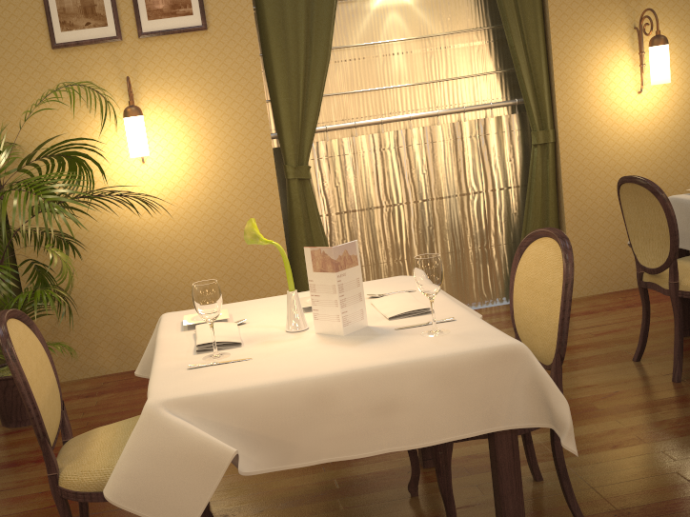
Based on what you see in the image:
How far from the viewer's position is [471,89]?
564 cm

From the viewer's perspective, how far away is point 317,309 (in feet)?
8.54

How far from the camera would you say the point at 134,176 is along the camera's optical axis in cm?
510

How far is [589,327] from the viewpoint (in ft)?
16.5

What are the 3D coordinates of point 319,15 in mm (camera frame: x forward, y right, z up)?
(5181, -156, 1482)

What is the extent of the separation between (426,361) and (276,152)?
3370 millimetres

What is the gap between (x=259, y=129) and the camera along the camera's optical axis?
519cm

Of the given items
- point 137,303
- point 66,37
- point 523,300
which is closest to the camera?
point 523,300

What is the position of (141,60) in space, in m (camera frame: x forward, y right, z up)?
(5.01, -1.22, 1.19)

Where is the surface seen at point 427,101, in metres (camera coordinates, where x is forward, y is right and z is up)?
(5.60, 0.54, 1.03)

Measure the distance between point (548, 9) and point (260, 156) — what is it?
2.03m

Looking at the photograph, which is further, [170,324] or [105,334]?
[105,334]

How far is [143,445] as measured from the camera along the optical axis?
6.96ft

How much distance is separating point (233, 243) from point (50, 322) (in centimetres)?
123

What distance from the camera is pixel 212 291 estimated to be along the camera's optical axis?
243cm

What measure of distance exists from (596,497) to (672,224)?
1424 mm

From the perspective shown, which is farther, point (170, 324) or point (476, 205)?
point (476, 205)

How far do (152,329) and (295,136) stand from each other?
1.51 meters

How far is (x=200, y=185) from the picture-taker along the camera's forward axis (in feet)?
17.0

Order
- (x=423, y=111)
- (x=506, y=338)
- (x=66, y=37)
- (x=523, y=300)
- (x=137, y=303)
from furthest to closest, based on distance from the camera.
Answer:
(x=423, y=111) > (x=137, y=303) > (x=66, y=37) > (x=523, y=300) > (x=506, y=338)

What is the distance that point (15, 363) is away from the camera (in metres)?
2.40

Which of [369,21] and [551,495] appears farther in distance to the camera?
[369,21]

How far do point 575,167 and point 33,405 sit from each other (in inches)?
162
